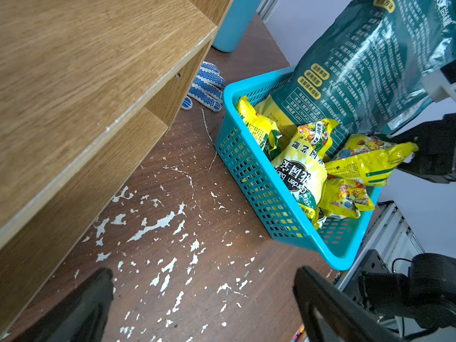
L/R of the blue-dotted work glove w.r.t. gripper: right
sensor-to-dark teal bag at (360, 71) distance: 9.9 in
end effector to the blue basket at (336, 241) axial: 5.2 in
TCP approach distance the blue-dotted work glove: 14.4 in
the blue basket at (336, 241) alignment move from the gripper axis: right: 7.5 in and down: 4.6 in
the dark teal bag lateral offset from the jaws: right: 8.3 in
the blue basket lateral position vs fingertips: right: 7.5 in
